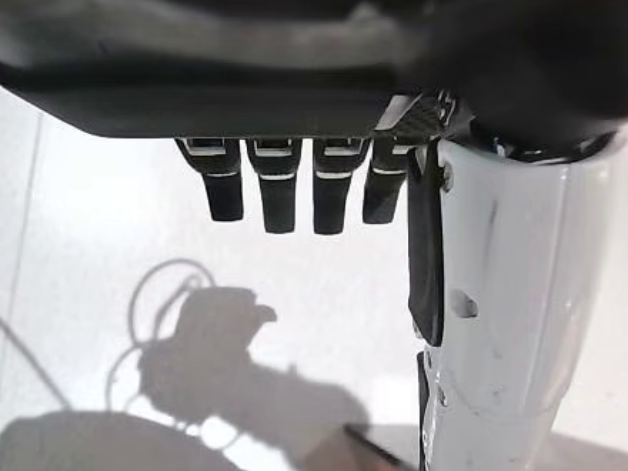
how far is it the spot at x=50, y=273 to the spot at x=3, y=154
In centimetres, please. 15.3 centimetres
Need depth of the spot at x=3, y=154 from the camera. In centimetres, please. 53.6 centimetres
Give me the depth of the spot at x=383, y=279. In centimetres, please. 60.3 centimetres
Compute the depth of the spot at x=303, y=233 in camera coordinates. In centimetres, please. 59.8 centimetres
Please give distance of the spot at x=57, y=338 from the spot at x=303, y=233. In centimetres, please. 30.2 centimetres
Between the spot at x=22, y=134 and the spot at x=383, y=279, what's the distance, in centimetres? 46.8 centimetres
